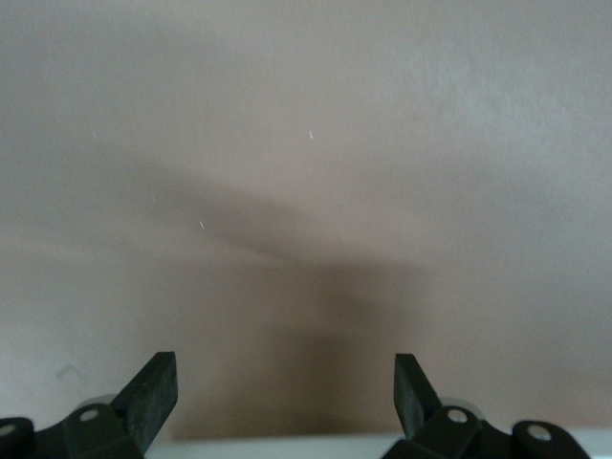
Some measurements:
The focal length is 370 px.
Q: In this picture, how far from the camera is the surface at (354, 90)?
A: 8.7in
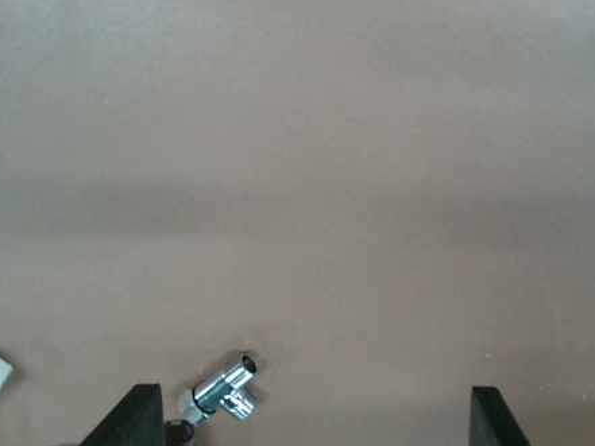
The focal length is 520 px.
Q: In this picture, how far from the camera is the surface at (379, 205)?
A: 13.1in
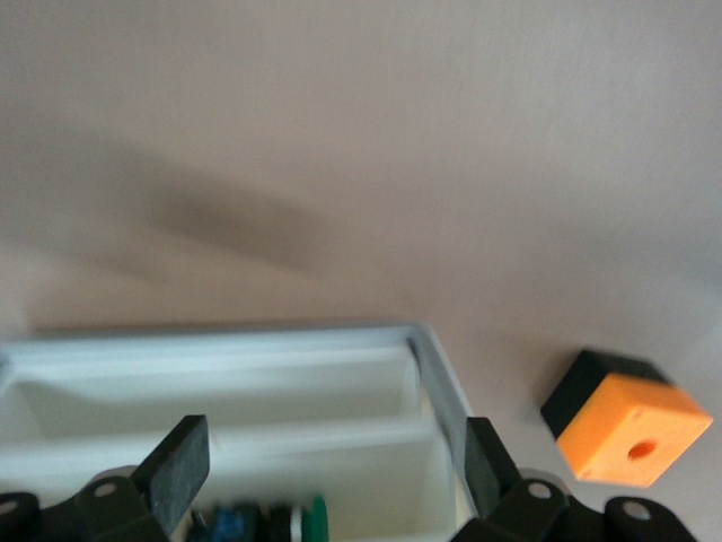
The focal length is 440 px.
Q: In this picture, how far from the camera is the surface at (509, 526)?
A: 3.7in
